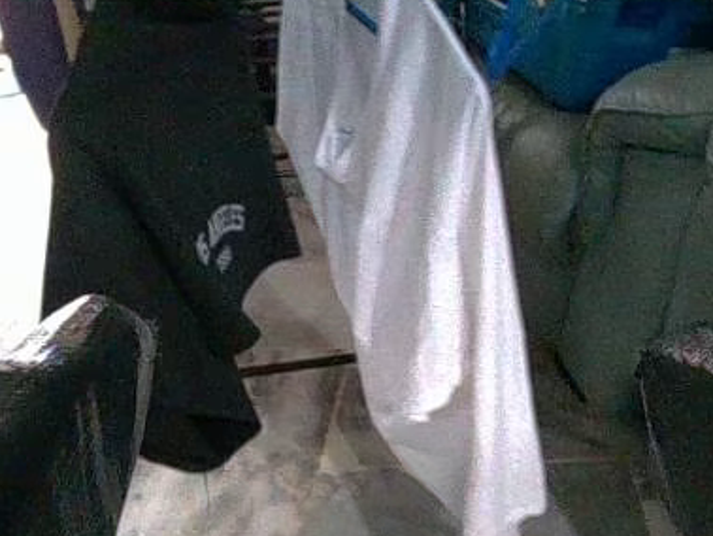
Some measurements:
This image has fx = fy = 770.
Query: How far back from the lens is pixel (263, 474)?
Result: 109.5 cm
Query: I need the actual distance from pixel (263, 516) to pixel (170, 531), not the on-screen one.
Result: 12.7 cm
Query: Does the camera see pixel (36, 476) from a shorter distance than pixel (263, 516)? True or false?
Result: true
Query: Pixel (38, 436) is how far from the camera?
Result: 6.7 cm
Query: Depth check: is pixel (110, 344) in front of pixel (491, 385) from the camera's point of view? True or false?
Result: true
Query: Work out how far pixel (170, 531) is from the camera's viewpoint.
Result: 101.0 cm
